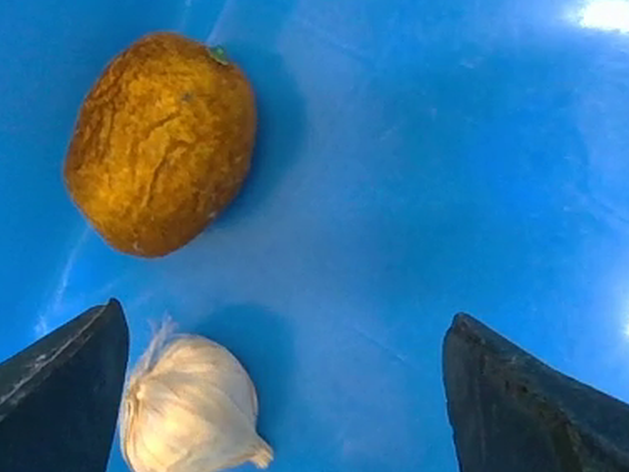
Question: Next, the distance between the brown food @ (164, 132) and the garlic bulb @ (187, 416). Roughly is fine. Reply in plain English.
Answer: A string stretched from the brown food @ (164, 132) to the garlic bulb @ (187, 416) would measure 86 millimetres.

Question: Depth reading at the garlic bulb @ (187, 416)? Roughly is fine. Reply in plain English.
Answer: The distance from the camera to the garlic bulb @ (187, 416) is 220 millimetres.

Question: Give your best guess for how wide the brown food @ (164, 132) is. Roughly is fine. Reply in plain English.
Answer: The brown food @ (164, 132) measures 63 millimetres across.

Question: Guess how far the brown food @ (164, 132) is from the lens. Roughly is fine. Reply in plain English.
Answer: Relative to the camera, the brown food @ (164, 132) sits at a depth of 200 millimetres.

